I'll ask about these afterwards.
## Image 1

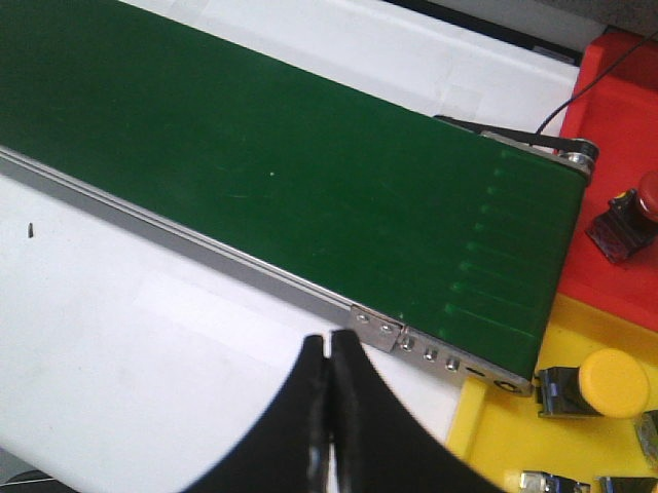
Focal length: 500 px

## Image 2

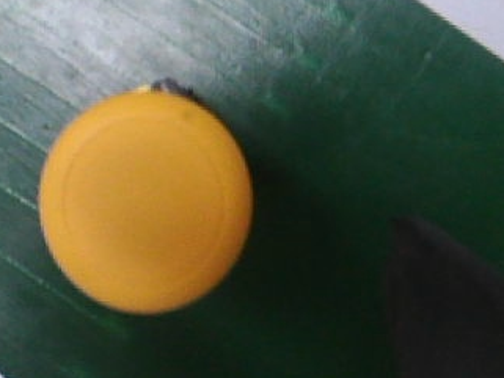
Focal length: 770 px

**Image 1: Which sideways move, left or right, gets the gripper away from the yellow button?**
Left.

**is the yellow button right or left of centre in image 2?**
Left.

